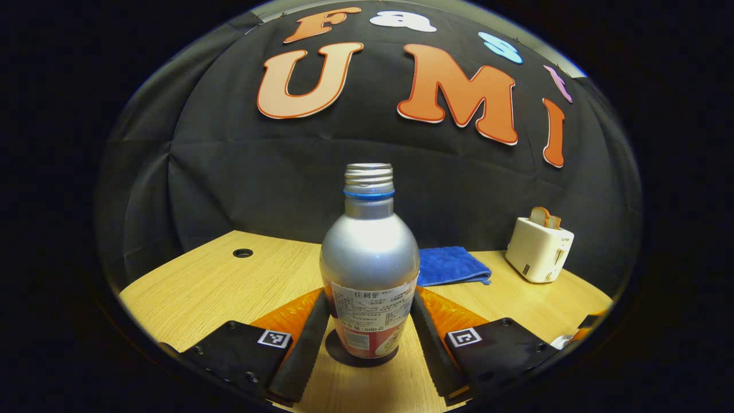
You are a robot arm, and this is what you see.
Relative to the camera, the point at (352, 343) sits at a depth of 11 cm.
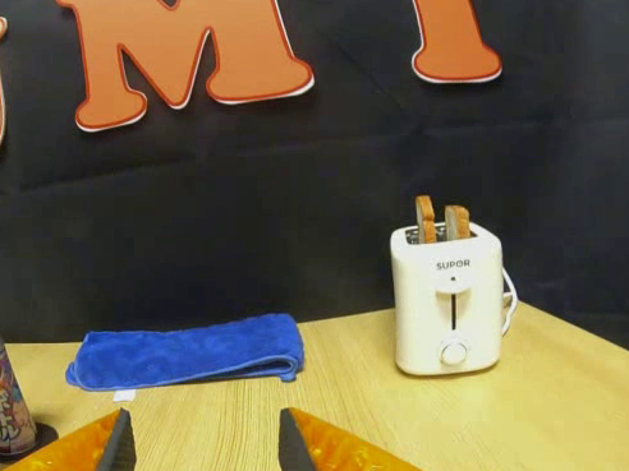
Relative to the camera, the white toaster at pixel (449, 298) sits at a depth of 40 cm.
